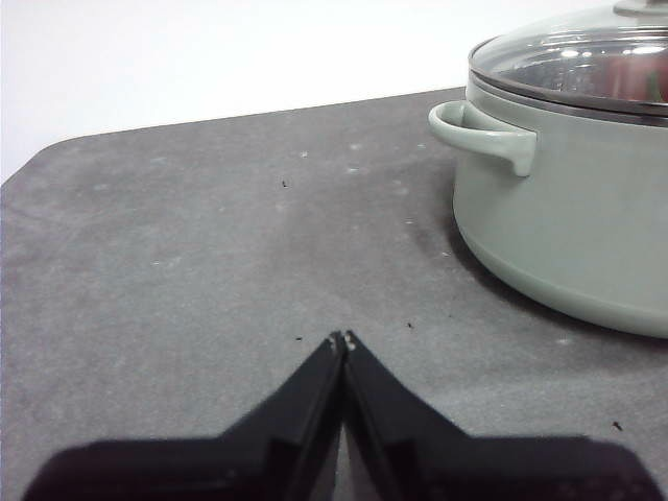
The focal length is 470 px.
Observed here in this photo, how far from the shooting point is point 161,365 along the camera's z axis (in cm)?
30.1

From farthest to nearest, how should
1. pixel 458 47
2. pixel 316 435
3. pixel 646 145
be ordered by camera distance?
pixel 458 47
pixel 646 145
pixel 316 435

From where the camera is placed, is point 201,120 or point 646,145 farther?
point 201,120

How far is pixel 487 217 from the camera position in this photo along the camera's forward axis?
1.015ft

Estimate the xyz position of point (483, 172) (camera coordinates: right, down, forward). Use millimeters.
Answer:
(89, -49, 298)

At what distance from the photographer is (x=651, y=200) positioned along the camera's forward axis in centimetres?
22.7

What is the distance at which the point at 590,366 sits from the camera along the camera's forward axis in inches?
10.66

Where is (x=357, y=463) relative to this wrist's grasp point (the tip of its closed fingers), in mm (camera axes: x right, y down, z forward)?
(3, 18, -33)

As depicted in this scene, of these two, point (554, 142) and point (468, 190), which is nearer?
point (554, 142)

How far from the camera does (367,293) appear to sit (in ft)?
1.134

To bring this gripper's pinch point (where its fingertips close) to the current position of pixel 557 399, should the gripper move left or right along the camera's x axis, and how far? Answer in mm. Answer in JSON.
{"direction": "right", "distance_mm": 115}

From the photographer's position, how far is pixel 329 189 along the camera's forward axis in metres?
0.498

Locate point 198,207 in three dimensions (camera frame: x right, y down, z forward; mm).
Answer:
(-147, -45, 490)

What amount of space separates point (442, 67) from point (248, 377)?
2.169ft

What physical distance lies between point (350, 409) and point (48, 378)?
0.274 m

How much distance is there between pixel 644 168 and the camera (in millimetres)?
223

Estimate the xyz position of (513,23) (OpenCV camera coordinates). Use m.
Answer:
(0.274, -0.365, 0.763)

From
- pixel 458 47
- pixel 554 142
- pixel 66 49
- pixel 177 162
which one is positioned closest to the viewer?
pixel 554 142

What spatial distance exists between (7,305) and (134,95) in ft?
1.467

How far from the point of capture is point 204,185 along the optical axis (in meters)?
0.536

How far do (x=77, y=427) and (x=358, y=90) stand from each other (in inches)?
25.51

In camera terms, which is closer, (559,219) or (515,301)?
(559,219)

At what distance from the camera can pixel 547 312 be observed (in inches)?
12.26

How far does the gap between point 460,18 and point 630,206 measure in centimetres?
61.6

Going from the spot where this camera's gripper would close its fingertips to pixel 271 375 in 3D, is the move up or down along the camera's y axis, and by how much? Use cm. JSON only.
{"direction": "down", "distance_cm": 4.8}

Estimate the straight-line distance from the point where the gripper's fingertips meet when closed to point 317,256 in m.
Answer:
0.262

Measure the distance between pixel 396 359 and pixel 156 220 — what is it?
298 millimetres
